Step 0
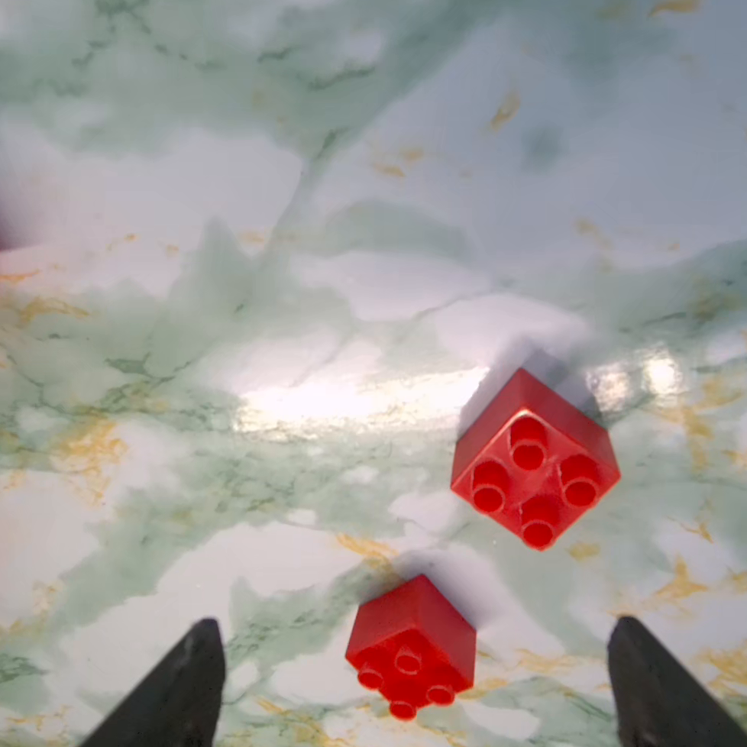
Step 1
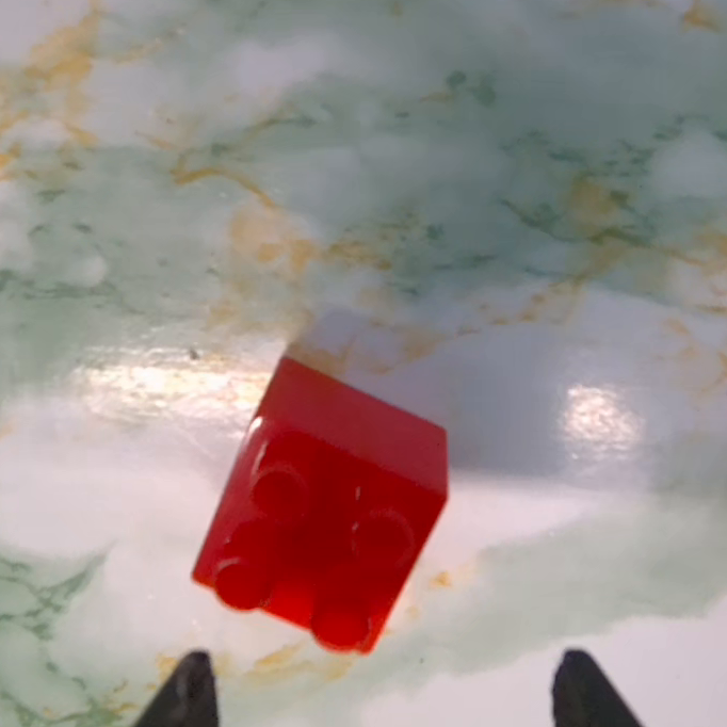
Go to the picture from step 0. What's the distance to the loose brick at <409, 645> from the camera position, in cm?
16.1cm
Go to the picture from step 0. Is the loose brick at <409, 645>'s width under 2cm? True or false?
false
